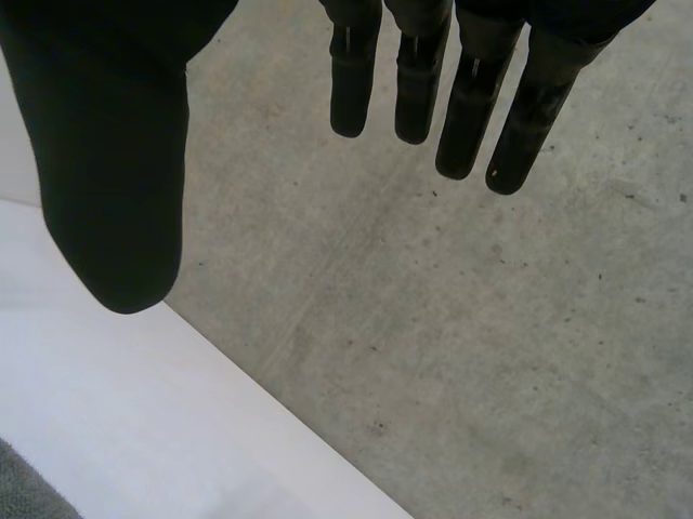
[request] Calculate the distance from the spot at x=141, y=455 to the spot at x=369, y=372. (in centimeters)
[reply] about 34.7 cm
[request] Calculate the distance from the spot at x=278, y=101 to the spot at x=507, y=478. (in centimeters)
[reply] about 71.5 cm
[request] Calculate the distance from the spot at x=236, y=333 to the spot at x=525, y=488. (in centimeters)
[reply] about 50.7 cm
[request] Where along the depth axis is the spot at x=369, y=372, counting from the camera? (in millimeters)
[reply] about 675 mm
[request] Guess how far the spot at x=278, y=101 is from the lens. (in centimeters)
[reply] about 77.3 cm
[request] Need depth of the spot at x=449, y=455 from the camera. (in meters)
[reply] about 0.629 m
